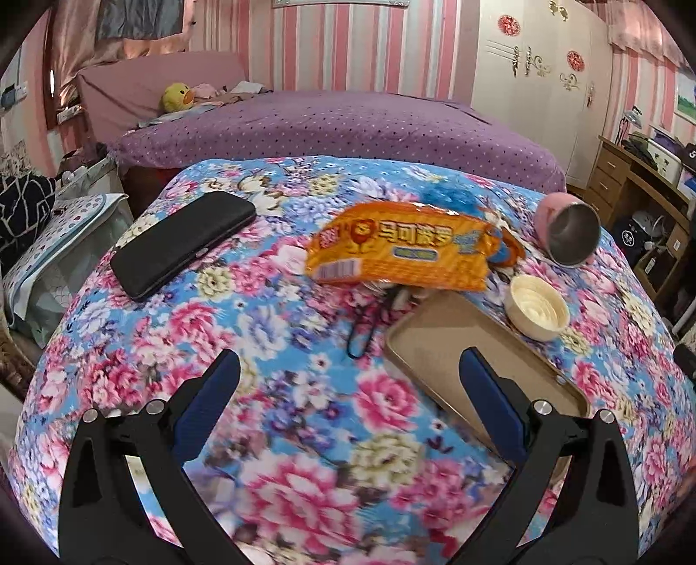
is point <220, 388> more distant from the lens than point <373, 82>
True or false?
false
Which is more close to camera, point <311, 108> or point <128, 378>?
point <128, 378>
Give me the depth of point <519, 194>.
32.0 centimeters
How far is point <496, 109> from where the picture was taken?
167.7 centimeters
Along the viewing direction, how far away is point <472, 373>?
9.4 centimeters
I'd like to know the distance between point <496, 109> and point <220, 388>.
251.0 centimeters
